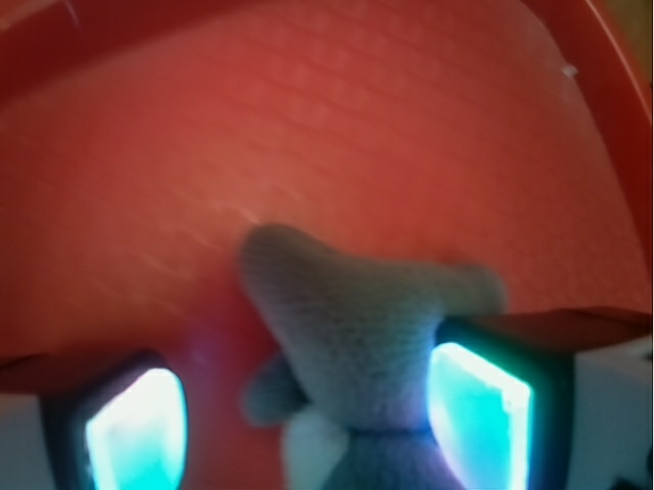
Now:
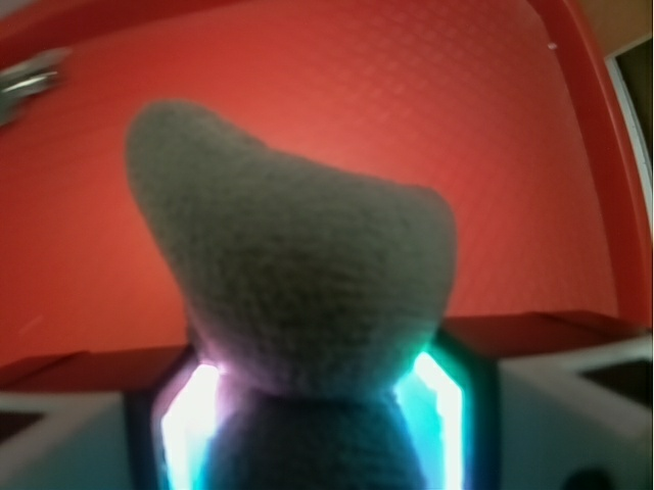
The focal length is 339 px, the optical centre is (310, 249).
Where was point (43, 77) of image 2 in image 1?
out of view
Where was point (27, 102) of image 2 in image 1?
out of view
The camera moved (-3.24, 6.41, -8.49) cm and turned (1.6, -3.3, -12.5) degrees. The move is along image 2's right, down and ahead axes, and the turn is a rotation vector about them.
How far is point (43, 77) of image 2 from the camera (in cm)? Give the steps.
Match in image 1: out of view, so can't triangulate
Estimated depth ~ 14.1 cm
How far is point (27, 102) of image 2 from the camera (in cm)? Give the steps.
Match in image 1: out of view, so can't triangulate
Estimated depth ~ 14.1 cm
